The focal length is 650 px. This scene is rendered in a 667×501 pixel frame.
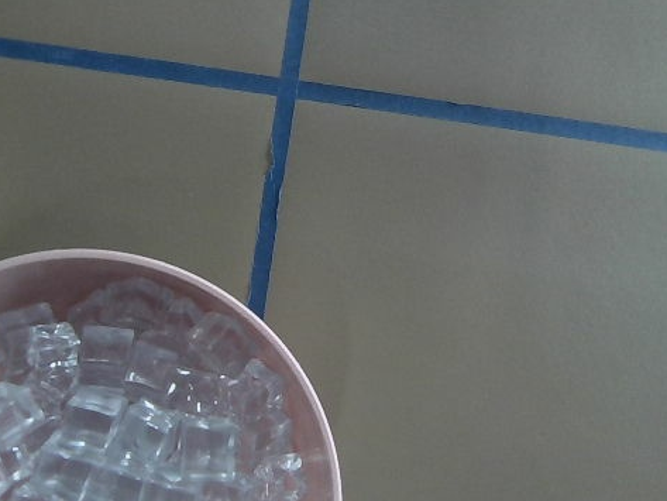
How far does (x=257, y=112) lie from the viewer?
350 mm

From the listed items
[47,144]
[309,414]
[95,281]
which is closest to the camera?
[309,414]

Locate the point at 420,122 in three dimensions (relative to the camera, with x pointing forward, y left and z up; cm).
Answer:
(35.3, -4.7, 6.9)

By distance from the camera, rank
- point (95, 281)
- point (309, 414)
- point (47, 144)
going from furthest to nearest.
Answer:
point (47, 144), point (95, 281), point (309, 414)

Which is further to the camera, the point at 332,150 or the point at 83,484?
the point at 332,150

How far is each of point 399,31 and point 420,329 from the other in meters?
0.161

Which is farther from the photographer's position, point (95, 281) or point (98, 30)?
point (98, 30)

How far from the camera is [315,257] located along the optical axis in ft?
1.152

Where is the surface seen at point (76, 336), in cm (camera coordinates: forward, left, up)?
(29.5, 11.7, -3.9)

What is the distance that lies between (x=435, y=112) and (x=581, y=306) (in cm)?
13.3

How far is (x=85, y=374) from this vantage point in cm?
29.3

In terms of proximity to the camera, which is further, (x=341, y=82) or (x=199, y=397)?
(x=341, y=82)

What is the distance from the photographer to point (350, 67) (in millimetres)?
352

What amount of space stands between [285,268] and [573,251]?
0.157 meters

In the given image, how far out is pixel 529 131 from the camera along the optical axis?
1.167 ft

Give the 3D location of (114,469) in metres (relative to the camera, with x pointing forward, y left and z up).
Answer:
(0.288, 0.097, -0.097)

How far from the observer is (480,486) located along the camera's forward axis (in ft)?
1.162

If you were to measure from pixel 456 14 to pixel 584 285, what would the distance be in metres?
0.163

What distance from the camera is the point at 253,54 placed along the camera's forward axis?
1.149 ft

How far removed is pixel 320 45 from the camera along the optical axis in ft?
1.153

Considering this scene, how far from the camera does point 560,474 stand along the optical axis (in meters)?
0.356

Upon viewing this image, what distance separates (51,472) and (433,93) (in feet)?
0.868

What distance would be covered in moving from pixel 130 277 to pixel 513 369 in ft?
0.677
